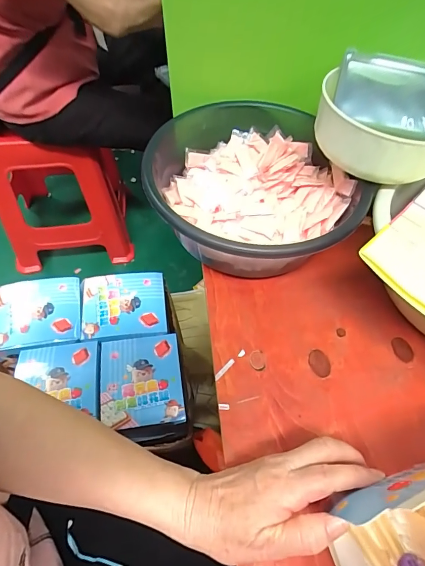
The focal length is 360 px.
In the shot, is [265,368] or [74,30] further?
[74,30]

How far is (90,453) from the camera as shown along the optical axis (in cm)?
29.4

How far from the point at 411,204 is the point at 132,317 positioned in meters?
0.517

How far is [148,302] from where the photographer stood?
2.425 feet

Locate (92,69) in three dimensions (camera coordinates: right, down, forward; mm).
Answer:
(-270, -480, 816)

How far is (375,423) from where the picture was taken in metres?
0.367

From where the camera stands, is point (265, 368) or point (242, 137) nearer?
point (265, 368)

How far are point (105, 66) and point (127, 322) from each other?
0.721 meters

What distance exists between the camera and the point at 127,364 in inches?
26.07

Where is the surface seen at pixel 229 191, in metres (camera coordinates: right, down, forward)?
(0.023, -0.123, 0.487)

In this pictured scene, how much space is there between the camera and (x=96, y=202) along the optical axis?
1078 mm

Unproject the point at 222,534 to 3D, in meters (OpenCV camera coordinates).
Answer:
(0.008, 0.183, 0.264)

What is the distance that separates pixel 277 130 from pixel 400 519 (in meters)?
0.457

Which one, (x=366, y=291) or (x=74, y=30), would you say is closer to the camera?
(x=366, y=291)

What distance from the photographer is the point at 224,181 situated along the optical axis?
49.9cm

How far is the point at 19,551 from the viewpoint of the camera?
27.4 cm

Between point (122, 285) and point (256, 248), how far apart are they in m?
0.462

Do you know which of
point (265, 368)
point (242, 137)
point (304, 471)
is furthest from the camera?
point (242, 137)

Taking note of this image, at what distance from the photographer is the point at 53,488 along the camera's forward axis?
0.285 meters

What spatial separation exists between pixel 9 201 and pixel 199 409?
798mm

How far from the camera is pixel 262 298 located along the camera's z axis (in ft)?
1.465

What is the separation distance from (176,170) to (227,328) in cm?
25.1

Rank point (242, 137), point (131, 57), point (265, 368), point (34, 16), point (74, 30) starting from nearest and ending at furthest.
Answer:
1. point (265, 368)
2. point (242, 137)
3. point (34, 16)
4. point (74, 30)
5. point (131, 57)
